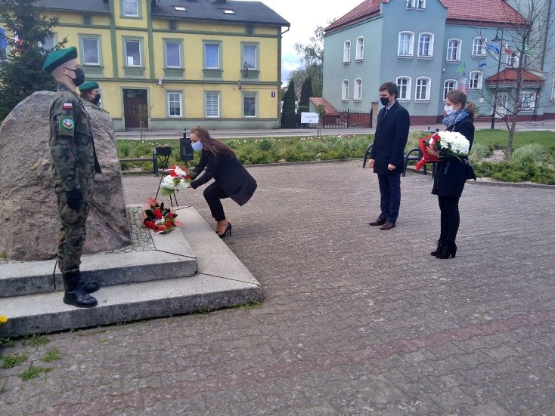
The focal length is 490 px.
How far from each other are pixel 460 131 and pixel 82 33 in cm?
3037

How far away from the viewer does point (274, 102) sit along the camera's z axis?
35.4m

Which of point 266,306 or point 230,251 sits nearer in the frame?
point 266,306

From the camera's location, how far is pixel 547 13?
3668 centimetres

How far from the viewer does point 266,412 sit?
307 cm

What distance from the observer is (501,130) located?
27.2 meters

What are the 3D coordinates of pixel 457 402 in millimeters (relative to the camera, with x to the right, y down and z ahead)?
(1168, 1268, 3152)

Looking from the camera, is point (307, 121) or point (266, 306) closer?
point (266, 306)

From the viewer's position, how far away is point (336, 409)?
122 inches

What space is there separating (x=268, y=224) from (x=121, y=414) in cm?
483

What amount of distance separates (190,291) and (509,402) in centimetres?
274

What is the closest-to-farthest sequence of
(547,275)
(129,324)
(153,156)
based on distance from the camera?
(129,324) → (547,275) → (153,156)

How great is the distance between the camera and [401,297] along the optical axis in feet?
15.7

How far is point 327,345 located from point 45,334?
234 cm

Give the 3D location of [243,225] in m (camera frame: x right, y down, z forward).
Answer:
(-0.53, 0.27, 7.67)

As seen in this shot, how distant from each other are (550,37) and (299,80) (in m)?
30.3

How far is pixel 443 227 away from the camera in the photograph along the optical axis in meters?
5.92

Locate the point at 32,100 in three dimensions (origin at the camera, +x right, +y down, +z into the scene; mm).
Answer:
(-2674, -1171, 5315)

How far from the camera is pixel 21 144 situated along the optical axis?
16.8 feet

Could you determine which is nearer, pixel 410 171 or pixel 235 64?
pixel 410 171

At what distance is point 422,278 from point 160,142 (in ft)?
55.5

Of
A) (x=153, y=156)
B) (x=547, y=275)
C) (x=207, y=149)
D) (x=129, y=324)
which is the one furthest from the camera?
(x=153, y=156)

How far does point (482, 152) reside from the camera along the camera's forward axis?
15.3m
